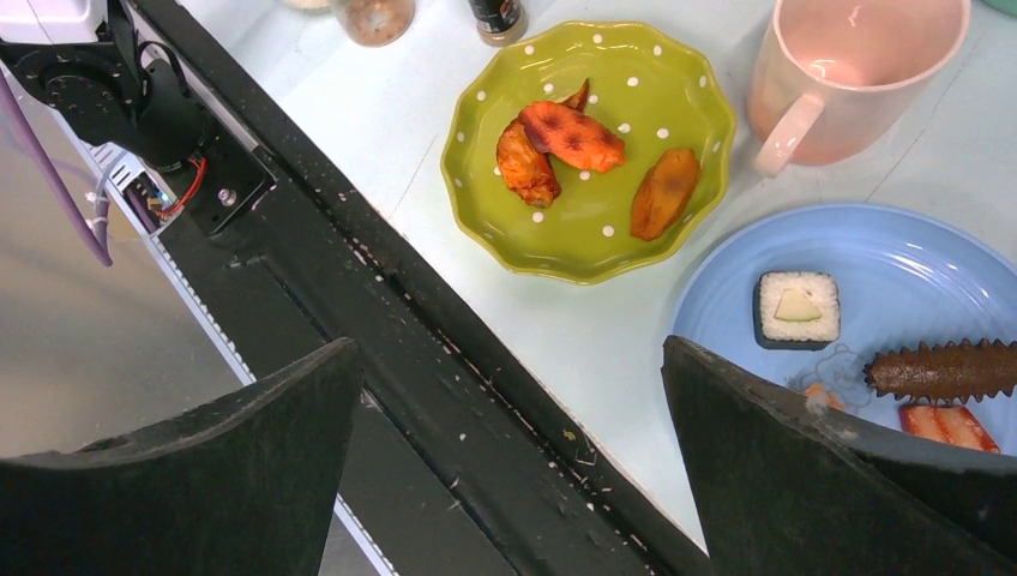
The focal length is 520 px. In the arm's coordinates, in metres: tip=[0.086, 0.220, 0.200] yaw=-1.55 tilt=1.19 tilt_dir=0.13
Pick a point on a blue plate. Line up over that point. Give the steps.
Blue plate: pixel (926, 285)
Where the gripper would land: (589, 400)
Error right in the picture ~ 0.195 m
Error up in the picture ~ 0.060 m
Picture right, in the arm's axes = (cos(yaw), sin(yaw)) = (cos(-1.55), sin(-1.55)) = (0.021, -1.000)
Picture up, in the arm's axes = (-sin(yaw), cos(yaw)) = (1.000, 0.021)
Move = error right * picture right + error up * picture up = 0.195 * (0.021, -1.000) + 0.060 * (1.000, 0.021) = (0.064, -0.194) m
New position = tip + move = (0.086, 0.220) + (0.064, -0.194) = (0.150, 0.026) m
Distance to move = sqrt(0.064**2 + (-0.194)**2) = 0.204 m
Lined up to begin with (within 0.02 m)? 0.204 >= 0.02, so no
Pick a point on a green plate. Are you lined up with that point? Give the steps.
Green plate: pixel (655, 90)
Where the gripper would land: (589, 400)
Error right in the picture ~ 0.056 m
Error up in the picture ~ 0.209 m
Picture right, in the arm's axes = (cos(yaw), sin(yaw)) = (cos(-1.55), sin(-1.55)) = (0.021, -1.000)
Picture up, in the arm's axes = (-sin(yaw), cos(yaw)) = (1.000, 0.021)
Move = error right * picture right + error up * picture up = 0.056 * (0.021, -1.000) + 0.209 * (1.000, 0.021) = (0.210, -0.052) m
New position = tip + move = (0.086, 0.220) + (0.210, -0.052) = (0.296, 0.168) m
Distance to move = sqrt(0.210**2 + (-0.052)**2) = 0.216 m
Lined up (within 0.02 m)? 0.216 >= 0.02, so no
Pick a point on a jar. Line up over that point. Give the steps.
Jar: pixel (375, 27)
Where the gripper would land: (589, 400)
Error right in the picture ~ -0.159 m
Error up in the picture ~ 0.297 m
Picture right, in the arm's axes = (cos(yaw), sin(yaw)) = (cos(-1.55), sin(-1.55)) = (0.021, -1.000)
Picture up, in the arm's axes = (-sin(yaw), cos(yaw)) = (1.000, 0.021)
Move = error right * picture right + error up * picture up = -0.159 * (0.021, -1.000) + 0.297 * (1.000, 0.021) = (0.294, 0.165) m
New position = tip + move = (0.086, 0.220) + (0.294, 0.165) = (0.380, 0.385) m
Distance to move = sqrt(0.294**2 + 0.165**2) = 0.337 m
Lined up to begin with (within 0.02 m)? 0.337 >= 0.02, so no
